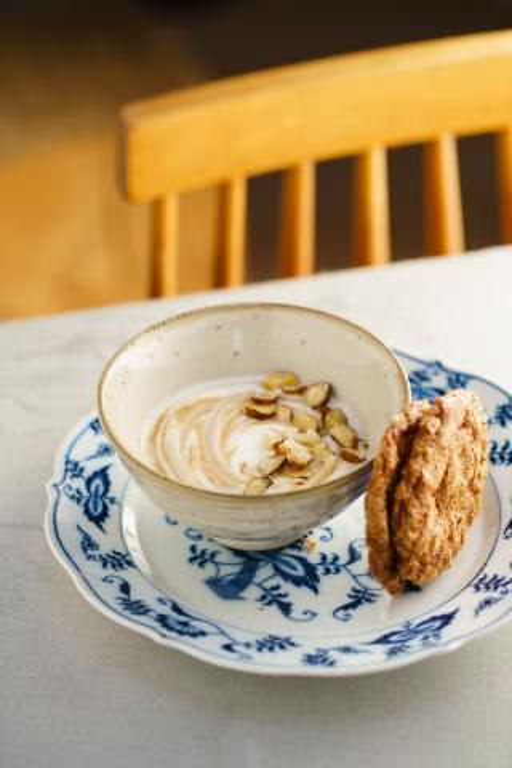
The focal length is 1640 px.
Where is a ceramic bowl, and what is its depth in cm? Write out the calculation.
Location: (248, 356)
Edge pixels: (101, 420), (408, 391)
Size in the image = sqrt((408 - 101)^2 + (420 - 391)^2) = 308 px
Actual size ≈ 13.4 cm
Distance = focal length * actual size / size in the image = 1640 * 13.4 / 308 = 71.4 cm
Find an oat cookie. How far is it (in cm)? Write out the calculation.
Location: (426, 488)
Edge pixels: (392, 592), (458, 391)
Size in the image = sqrt((458 - 392)^2 + (592 - 391)^2) = 212 px
Actual size ≈ 8.0 cm
Distance = focal length * actual size / size in the image = 1640 * 8.0 / 212 = 61.9 cm
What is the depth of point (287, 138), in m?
0.920
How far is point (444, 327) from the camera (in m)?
0.831
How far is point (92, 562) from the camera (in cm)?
64.9
